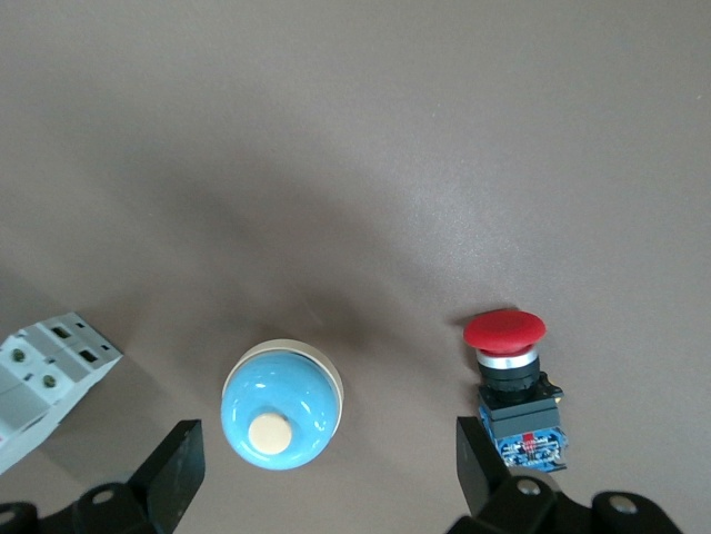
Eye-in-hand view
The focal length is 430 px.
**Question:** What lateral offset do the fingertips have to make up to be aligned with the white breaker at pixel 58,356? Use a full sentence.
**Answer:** The left/right displacement of the white breaker at pixel 58,356 relative to the tool tip is 128 mm left.

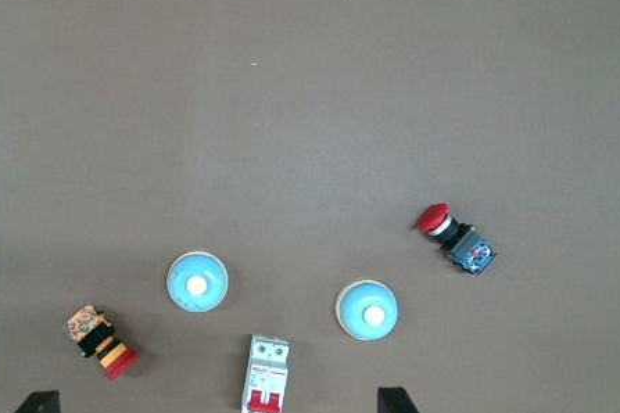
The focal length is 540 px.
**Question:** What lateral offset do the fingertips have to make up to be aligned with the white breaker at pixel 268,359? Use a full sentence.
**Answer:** The left/right displacement of the white breaker at pixel 268,359 relative to the tool tip is 28 mm right.

